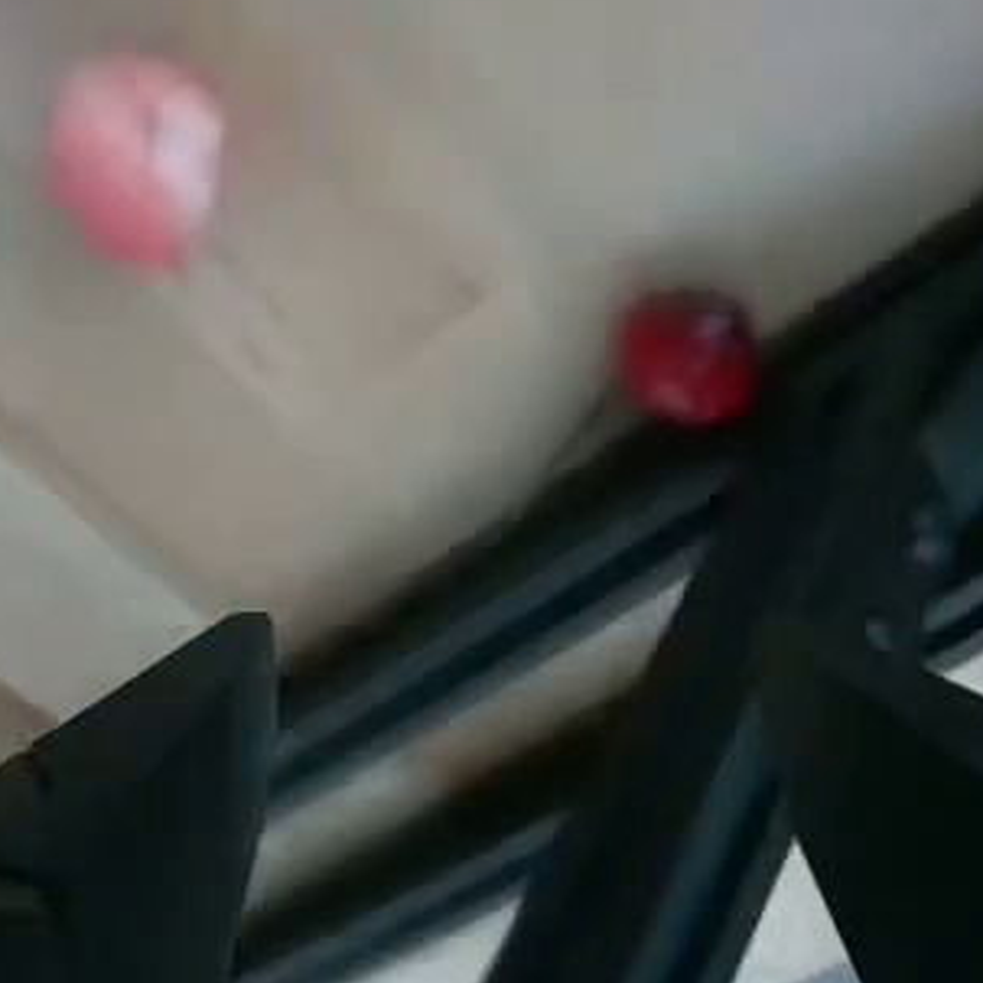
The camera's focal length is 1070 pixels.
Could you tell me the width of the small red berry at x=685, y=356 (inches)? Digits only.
0.9
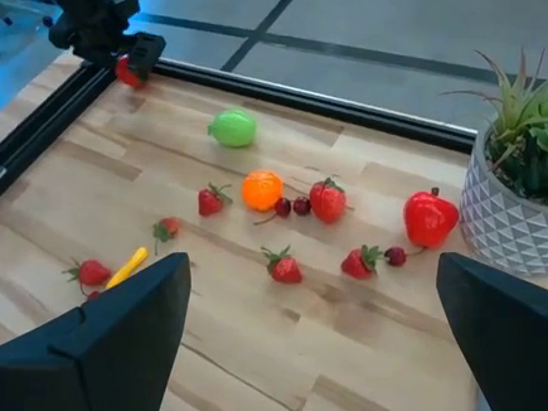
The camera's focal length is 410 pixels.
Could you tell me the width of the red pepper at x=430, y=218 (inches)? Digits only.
2.2
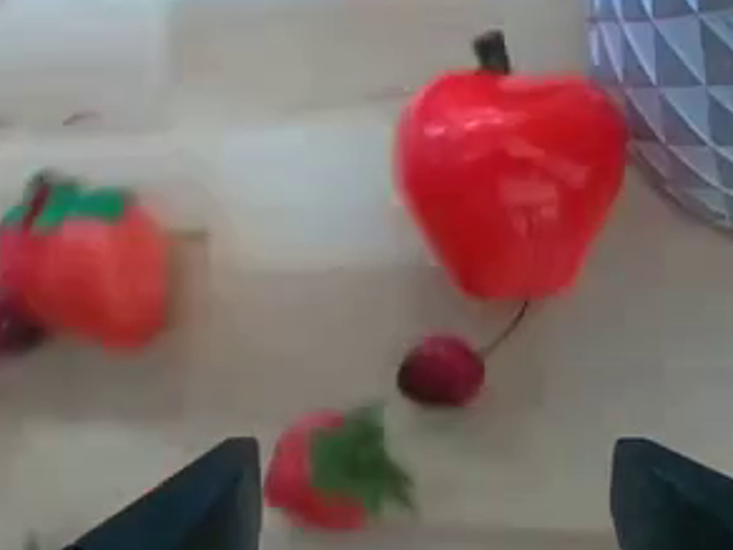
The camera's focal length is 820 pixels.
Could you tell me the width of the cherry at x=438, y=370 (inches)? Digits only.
0.9
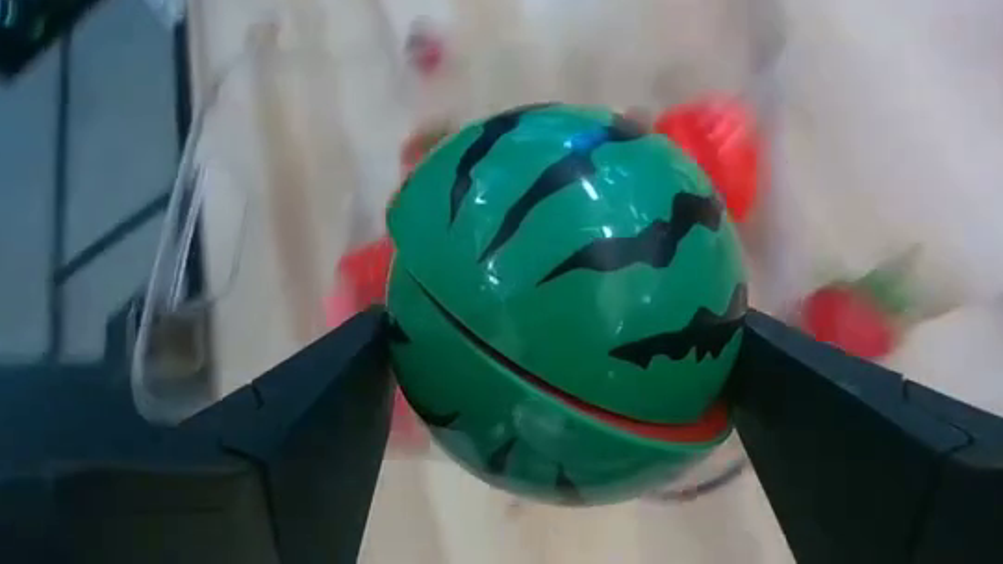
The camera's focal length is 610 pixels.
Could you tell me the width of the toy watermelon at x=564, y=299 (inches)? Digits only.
2.1
